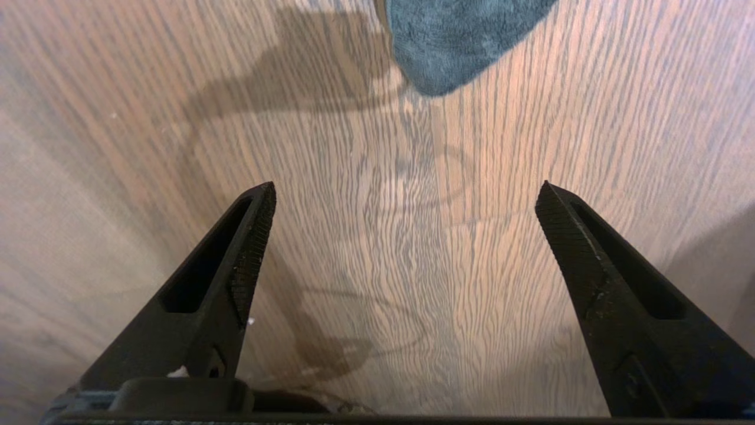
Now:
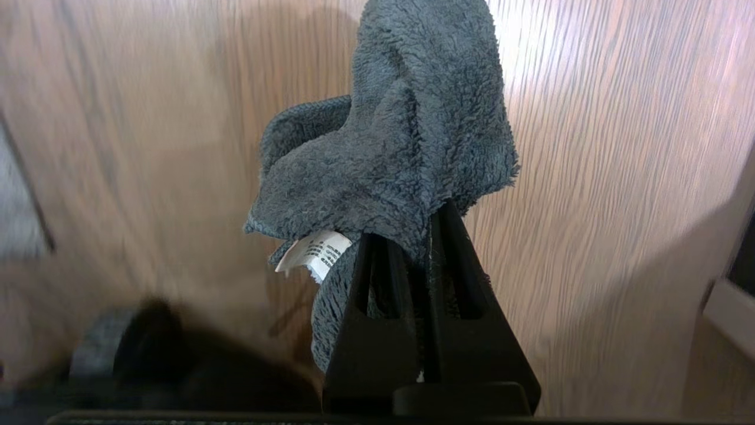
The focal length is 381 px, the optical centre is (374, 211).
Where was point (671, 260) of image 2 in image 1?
[730, 231]
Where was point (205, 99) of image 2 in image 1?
[45, 162]
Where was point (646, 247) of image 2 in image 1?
[699, 223]
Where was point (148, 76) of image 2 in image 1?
out of view
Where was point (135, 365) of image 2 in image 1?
out of view
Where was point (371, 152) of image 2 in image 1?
moved
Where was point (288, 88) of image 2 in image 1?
[161, 126]
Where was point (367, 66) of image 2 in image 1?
moved
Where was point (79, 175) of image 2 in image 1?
out of view
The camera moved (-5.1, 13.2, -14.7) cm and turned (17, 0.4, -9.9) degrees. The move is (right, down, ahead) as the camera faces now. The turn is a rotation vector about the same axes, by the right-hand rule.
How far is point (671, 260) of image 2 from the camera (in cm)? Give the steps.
In image 1: (730, 231)
Lens distortion: too large to triangulate
Depth by eye ≈ 51.2 cm
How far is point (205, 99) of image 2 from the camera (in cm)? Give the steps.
In image 1: (45, 162)
Lens distortion: small
Without the rotation = (45, 162) rotated by (-17, -0.4, 9.9) degrees = (49, 219)
Shift in x = 49 − 205 = -156 px
Pixels from centre = 49 − 374 = -325 px
Depth = (focal length × move right − pixels from centre × move ahead) / shift = (381 × (-5.1) − (-325) × (-14.7)) / (-156) = (-1943.1 − 4777.5) / (-156) = -6720.6 / (-156) = 43.1 cm
